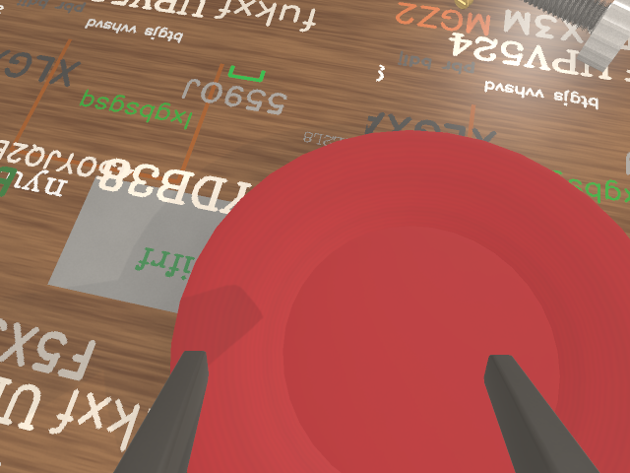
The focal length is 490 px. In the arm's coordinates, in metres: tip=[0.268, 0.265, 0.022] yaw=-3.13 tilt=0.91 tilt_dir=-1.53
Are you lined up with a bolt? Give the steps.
Bolt: pixel (590, 17)
Where the gripper would land, going straight down: (342, 384)
Gap right in the picture ≈ 0.116 m
Gap up in the picture ≈ 0.164 m
Picture right, in the arm's axes = (cos(yaw), sin(yaw)) = (cos(-3.13), sin(-3.13)) = (-1.000, -0.012)
Picture up, in the arm's axes = (-sin(yaw), cos(yaw)) = (0.012, -1.000)
Move = gap right × picture right + gap up × picture up = 0.116 × (-1.000, -0.012) + 0.164 × (0.012, -1.000) = (-0.114, -0.165) m
New position = tip + move = (0.268, 0.265) + (-0.114, -0.165) = (0.154, 0.100) m
Length of the move = √((-0.114)² + (-0.165)²) = 0.201 m
Lined up (within 0.02 m)? 0.201 ≥ 0.02, so no
